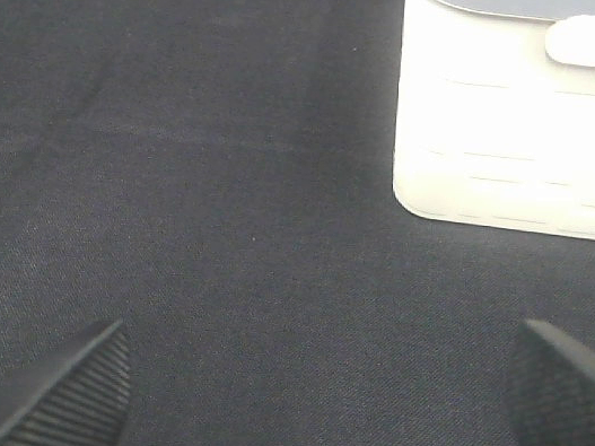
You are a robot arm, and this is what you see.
Report the depth value at the point at (382, 243). Reply in plain English.
Answer: The distance between the lens and the point at (382, 243) is 0.437 metres.
How far is the point at (357, 234) away from the point at (382, 243)? Reply in plain English.
Answer: Straight-line distance, the point at (357, 234) to the point at (382, 243): 0.021 metres.
How far off is the point at (220, 22) from the point at (387, 60)? Reply in plain English.
Answer: As the crow flies, the point at (387, 60) to the point at (220, 22) is 0.185 metres.
Please tell me the depth of the point at (355, 197) as seen from the camera. Reply in plain English.
Answer: The point at (355, 197) is at a depth of 0.465 metres.
